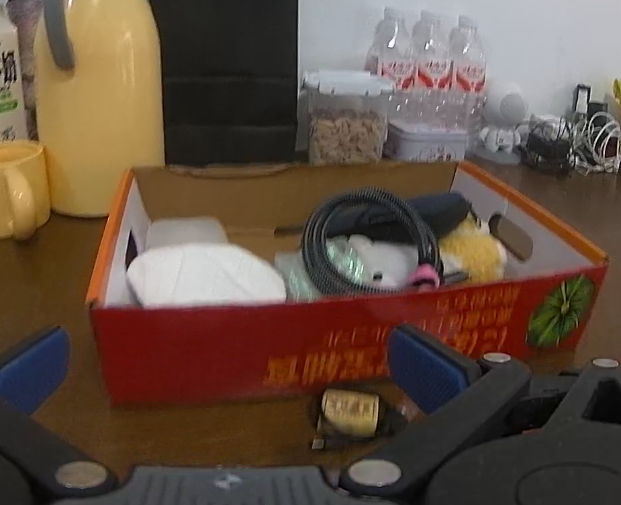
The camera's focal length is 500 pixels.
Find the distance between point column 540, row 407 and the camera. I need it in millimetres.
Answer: Somewhere near 90 millimetres.
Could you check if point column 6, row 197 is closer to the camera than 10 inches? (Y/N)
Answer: N.
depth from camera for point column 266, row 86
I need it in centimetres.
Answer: I'd estimate 60.7 centimetres.
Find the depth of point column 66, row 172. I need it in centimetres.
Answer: I'd say 46.4 centimetres.
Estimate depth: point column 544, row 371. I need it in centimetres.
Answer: Depth: 31.3 centimetres.
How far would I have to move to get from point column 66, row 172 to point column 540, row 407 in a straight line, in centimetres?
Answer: ~48.8 centimetres
